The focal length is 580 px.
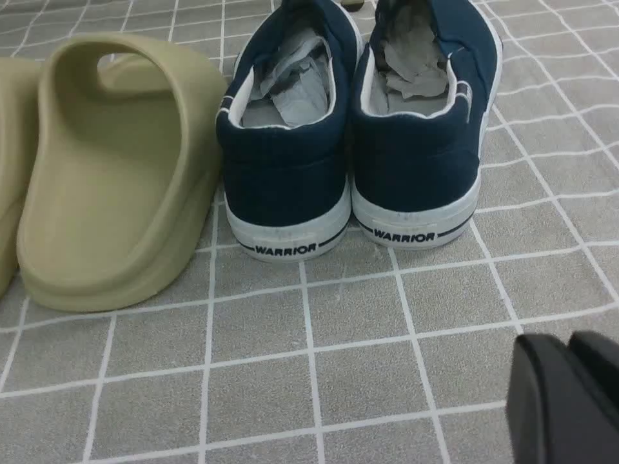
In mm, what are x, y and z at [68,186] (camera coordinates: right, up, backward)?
(-137, 26, -339)

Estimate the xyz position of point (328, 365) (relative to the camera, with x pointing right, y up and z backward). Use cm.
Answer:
(0.9, -6.1, -26.6)

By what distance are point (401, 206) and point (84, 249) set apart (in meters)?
0.17

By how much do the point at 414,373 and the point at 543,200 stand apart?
0.14m

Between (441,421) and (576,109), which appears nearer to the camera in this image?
(441,421)

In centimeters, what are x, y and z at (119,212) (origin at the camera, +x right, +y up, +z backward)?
(-10.6, 1.1, -33.1)

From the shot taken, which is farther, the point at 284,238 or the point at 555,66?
the point at 555,66

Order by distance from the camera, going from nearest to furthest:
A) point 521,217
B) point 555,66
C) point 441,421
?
point 441,421
point 521,217
point 555,66

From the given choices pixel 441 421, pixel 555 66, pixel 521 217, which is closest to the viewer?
pixel 441 421

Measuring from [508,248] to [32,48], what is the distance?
0.47 meters

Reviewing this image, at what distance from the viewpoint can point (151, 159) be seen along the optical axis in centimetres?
35.9

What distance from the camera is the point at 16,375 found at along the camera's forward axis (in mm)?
280

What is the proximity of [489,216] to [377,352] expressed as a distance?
11.5 centimetres

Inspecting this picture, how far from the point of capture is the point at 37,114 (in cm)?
35.9

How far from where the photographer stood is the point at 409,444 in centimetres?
23.5

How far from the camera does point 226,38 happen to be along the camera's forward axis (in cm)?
54.0

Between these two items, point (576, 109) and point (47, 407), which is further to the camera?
point (576, 109)

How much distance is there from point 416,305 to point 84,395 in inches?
6.36

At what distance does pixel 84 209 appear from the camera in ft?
1.08

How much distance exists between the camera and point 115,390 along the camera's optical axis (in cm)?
27.0

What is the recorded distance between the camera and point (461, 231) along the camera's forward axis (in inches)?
12.69

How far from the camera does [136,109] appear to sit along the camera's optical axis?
0.38 m

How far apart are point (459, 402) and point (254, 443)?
0.289 feet
